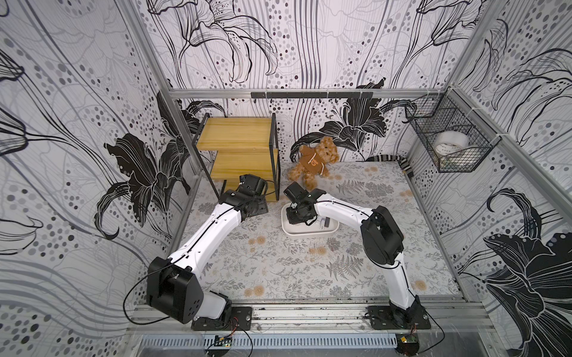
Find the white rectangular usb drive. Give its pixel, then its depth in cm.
(325, 260), 88.5 cm
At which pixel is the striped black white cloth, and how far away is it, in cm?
(404, 163), 123.1 cm
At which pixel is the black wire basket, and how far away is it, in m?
(445, 123), 0.917 m
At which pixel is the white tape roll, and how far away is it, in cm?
(447, 141), 72.9 cm
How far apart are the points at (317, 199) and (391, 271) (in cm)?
28.3
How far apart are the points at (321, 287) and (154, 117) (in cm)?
93.3
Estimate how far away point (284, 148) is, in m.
1.202
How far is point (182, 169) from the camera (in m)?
1.096
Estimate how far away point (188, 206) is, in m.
1.114
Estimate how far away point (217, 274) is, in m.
0.857
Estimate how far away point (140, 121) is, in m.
0.788
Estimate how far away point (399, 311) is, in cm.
65.0
